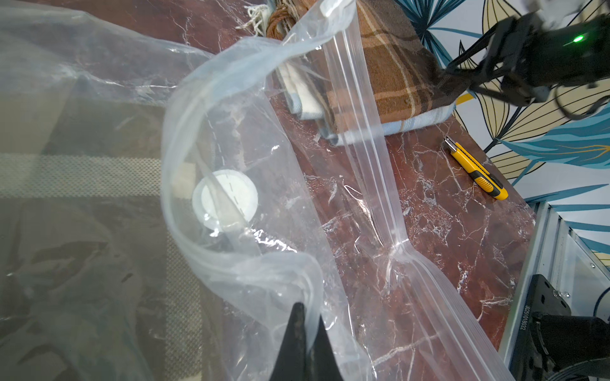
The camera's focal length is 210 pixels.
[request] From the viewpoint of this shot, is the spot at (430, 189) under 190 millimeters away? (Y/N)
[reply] N
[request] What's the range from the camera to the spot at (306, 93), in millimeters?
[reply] It's about 299 millimeters away.
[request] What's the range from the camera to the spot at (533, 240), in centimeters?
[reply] The camera is 42 centimeters from the spot at (533, 240).
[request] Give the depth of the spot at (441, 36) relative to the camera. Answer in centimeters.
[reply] It's 50 centimeters away.
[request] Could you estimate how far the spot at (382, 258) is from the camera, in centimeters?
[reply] Its depth is about 27 centimeters.
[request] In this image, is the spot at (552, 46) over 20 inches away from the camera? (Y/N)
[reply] N
